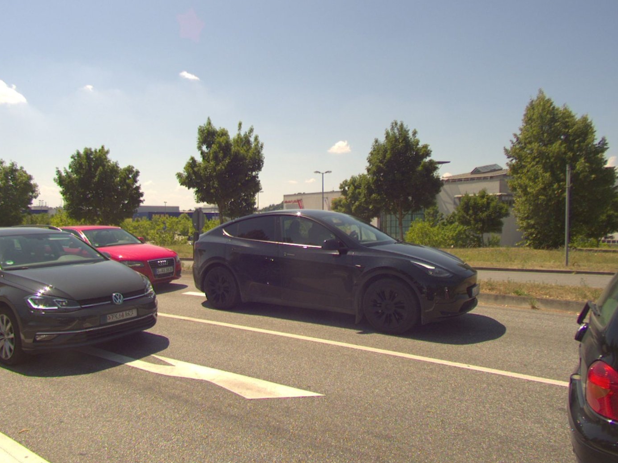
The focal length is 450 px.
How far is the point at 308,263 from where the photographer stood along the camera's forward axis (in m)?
6.29

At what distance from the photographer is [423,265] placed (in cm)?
586

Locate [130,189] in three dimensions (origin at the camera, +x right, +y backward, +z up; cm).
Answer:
(-1531, -3693, 350)

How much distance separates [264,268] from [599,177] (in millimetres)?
23304

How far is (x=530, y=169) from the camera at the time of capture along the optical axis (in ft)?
80.4

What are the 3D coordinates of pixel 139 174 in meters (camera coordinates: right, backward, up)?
(-15.12, -38.30, 4.97)

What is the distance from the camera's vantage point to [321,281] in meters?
6.29

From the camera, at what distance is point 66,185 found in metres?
34.8

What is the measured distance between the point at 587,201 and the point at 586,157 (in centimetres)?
236

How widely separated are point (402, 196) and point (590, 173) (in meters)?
10.4

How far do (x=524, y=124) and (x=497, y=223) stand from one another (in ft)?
54.9

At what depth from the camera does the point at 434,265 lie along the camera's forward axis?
19.7ft

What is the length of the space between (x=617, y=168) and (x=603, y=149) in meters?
1.47

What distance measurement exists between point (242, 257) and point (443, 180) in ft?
83.7

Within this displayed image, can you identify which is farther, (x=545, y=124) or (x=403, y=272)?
(x=545, y=124)

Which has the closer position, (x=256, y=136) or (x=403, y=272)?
(x=403, y=272)

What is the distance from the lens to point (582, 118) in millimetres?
24318

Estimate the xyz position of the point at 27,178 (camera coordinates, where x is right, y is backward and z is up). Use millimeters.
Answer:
(-26079, -38790, 4789)

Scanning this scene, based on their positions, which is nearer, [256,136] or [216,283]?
[216,283]

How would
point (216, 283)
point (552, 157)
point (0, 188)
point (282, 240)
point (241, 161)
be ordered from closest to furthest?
point (282, 240), point (216, 283), point (552, 157), point (241, 161), point (0, 188)

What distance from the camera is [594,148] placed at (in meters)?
24.1

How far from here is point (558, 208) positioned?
81.3ft

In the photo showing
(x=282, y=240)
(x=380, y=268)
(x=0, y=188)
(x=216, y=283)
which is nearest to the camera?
(x=380, y=268)
